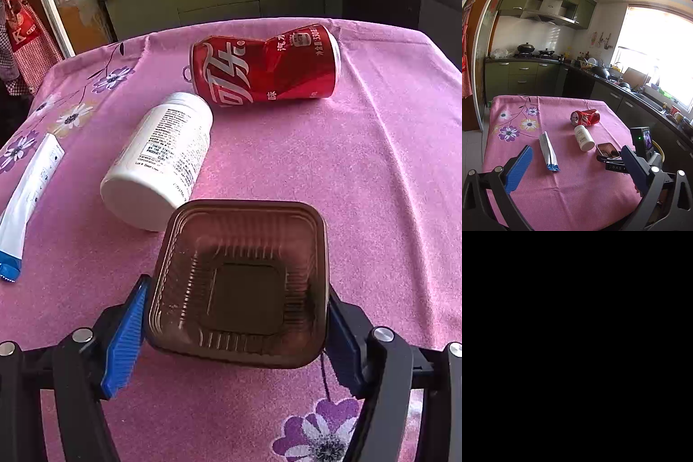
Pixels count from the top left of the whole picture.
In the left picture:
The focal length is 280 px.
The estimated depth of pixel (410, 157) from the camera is 6.2 inches.
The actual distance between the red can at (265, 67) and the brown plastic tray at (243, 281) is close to 5.6 inches.
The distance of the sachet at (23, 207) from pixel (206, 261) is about 5.7 inches.
